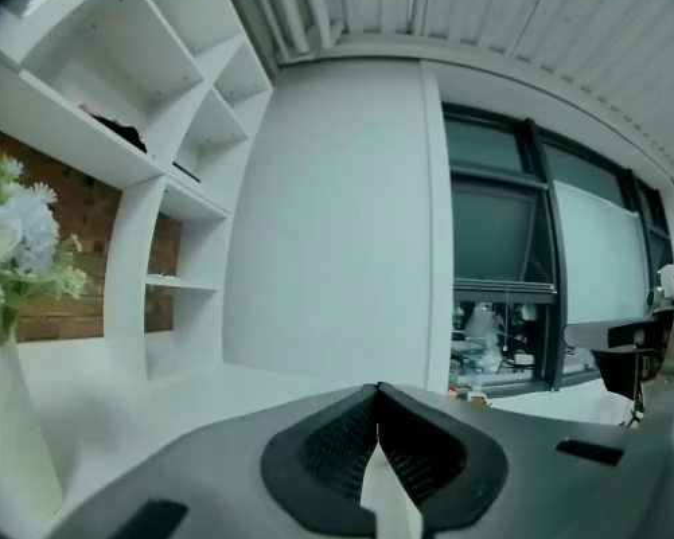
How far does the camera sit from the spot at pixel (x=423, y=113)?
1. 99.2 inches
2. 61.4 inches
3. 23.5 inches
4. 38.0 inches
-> 4. 38.0 inches
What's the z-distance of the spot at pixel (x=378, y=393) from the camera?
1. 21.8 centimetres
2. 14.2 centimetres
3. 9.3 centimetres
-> 3. 9.3 centimetres
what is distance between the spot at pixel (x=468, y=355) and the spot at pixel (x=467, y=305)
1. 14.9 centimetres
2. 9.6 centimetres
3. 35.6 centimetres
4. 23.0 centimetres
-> 3. 35.6 centimetres
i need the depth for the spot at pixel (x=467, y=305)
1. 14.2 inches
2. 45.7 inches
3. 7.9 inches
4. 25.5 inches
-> 2. 45.7 inches
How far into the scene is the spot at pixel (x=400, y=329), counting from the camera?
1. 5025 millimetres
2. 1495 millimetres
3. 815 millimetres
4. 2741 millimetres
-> 3. 815 millimetres
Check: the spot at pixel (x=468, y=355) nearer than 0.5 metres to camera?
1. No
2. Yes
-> 1. No
